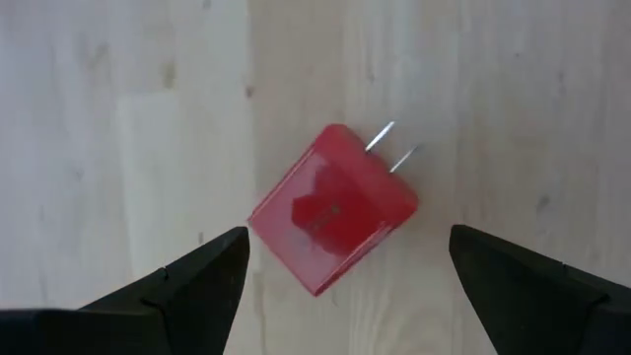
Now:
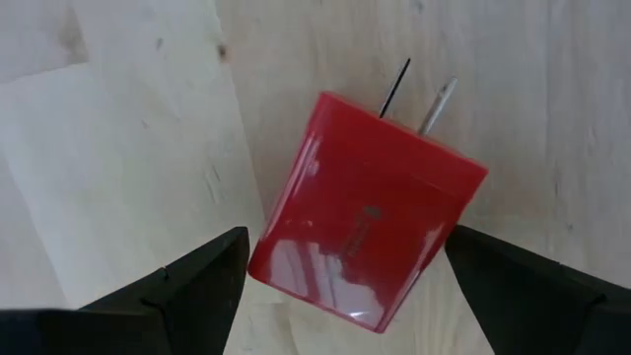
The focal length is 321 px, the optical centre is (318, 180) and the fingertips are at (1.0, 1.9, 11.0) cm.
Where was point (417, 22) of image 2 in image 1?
[370, 89]
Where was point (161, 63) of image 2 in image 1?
[214, 96]
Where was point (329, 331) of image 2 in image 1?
[288, 299]
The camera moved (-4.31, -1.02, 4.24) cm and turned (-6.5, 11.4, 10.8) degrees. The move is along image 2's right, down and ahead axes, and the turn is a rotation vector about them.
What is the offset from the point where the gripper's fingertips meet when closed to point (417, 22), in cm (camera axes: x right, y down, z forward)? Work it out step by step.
Match in image 1: (370, 89)
Lens distortion: small
Without the rotation = (370, 89) rotated by (6.5, -11.4, -10.8) degrees = (285, 47)
Disparity in x = 285 - 417 = -132 px
Pixels from centre = 285 - 318 = -33 px
Depth = (focal length * move right - pixels from centre * move ahead) / disparity = (321 * (-4.31) - (-33) * 4.24) / (-132) = (-1383.51 - (-139.92)) / (-132) = -1243.59 / (-132) = 9.4 cm
Right of the camera = (x - centre x) * depth / focal length = (417 - 318) * 9.4 / 321 = 2.9 cm
Down from the camera = (y - centre y) * depth / focal length = (22 - 180) * 9.4 / 321 = -4.6 cm
From the fingertips = (right, down, depth) - fingertips = (2.9, -4.6, 9.4) - (1.0, 1.9, 11.0) = (1.9, -6.5, -1.6) cm
Is that point where the fingertips would close? no
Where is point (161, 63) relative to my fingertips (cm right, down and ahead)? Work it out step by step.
Match in image 1: (214, 96)
Lens distortion: small
Without the rotation = (214, 96) rotated by (6.5, -11.4, -10.8) degrees = (112, 76)
Disparity in x = 112 - 161 = -49 px
Pixels from centre = 112 - 318 = -206 px
Depth = (focal length * move right - pixels from centre * move ahead) / disparity = (321 * (-4.31) - (-206) * 4.24) / (-49) = (-1383.51 - (-873.44)) / (-49) = -510.07 / (-49) = 10.4 cm
Right of the camera = (x - centre x) * depth / focal length = (161 - 318) * 10.4 / 321 = -5.1 cm
Down from the camera = (y - centre y) * depth / focal length = (63 - 180) * 10.4 / 321 = -3.8 cm
From the fingertips = (right, down, depth) - fingertips = (-5.1, -3.8, 10.4) - (1.0, 1.9, 11.0) = (-6.1, -5.7, -0.6) cm
Is that point where the fingertips would close? no
